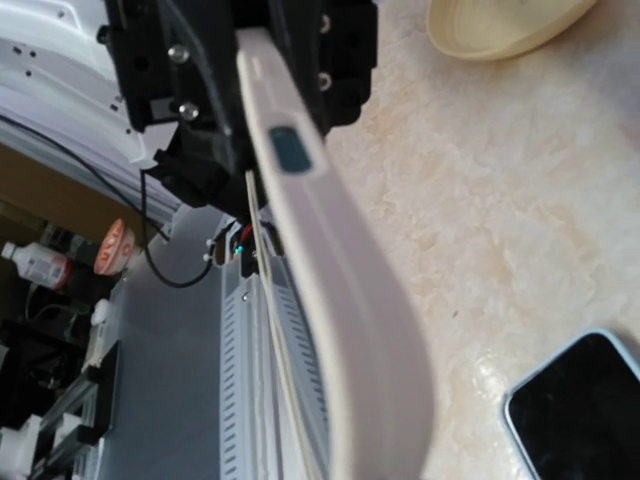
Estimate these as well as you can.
depth of the point at (441, 403) ... 30.4cm.
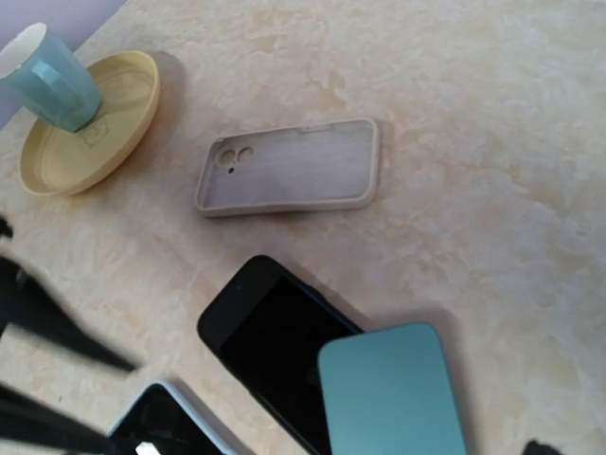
depth of the point at (357, 235) ... 33.2cm.
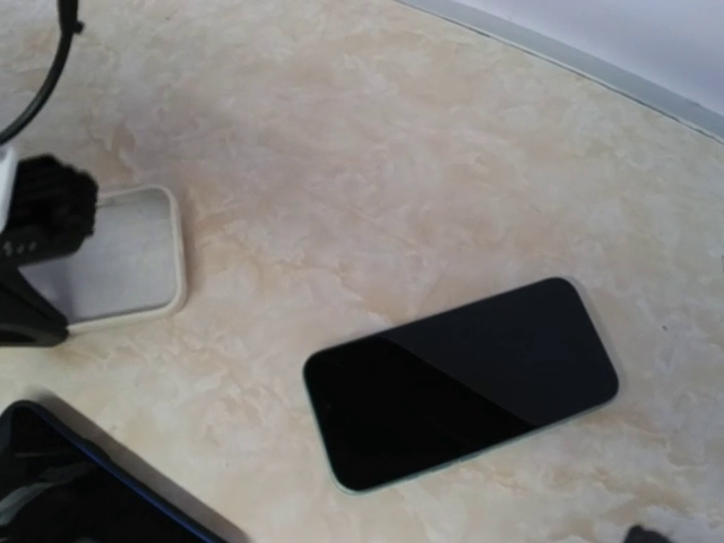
depth of the point at (463, 171) ... 33.2cm.
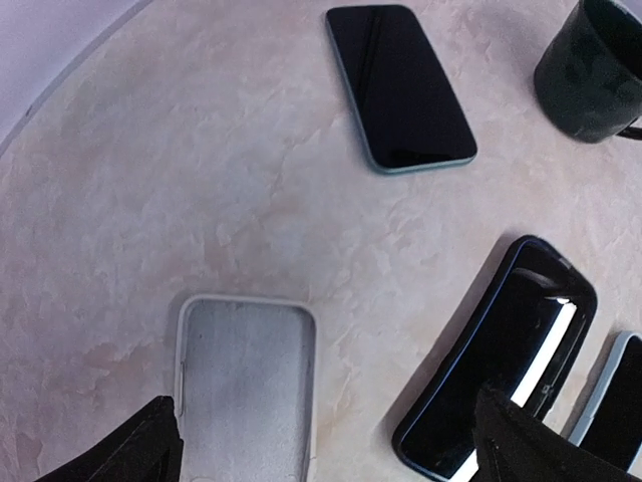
depth of the point at (532, 354) ... 17.2cm.
